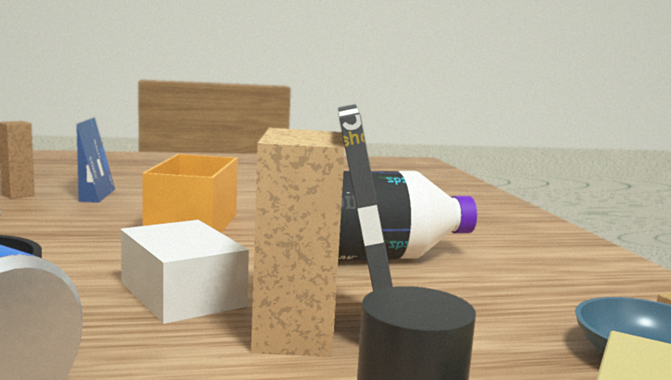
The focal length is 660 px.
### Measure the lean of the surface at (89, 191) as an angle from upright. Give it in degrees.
0

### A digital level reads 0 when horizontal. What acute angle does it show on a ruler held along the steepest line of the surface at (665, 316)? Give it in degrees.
59

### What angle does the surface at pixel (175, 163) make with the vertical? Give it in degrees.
0

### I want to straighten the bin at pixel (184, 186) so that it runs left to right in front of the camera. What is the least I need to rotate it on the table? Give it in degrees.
87

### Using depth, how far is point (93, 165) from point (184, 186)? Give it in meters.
0.171

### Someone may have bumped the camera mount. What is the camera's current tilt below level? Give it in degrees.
12

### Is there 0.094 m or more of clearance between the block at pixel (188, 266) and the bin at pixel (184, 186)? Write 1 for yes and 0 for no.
0

